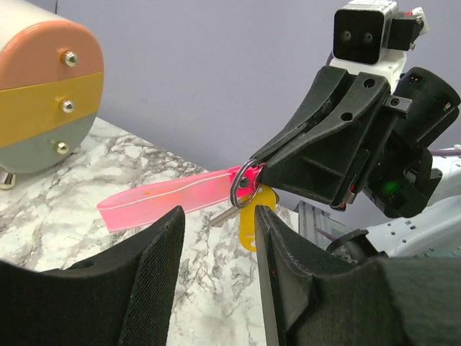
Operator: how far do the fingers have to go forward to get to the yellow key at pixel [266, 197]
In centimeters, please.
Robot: 2.6 cm
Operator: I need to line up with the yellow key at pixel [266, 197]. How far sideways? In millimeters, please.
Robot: right 29 mm
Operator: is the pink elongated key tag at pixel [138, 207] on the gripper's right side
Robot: no
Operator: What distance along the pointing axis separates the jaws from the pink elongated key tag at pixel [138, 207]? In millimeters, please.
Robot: 6 mm
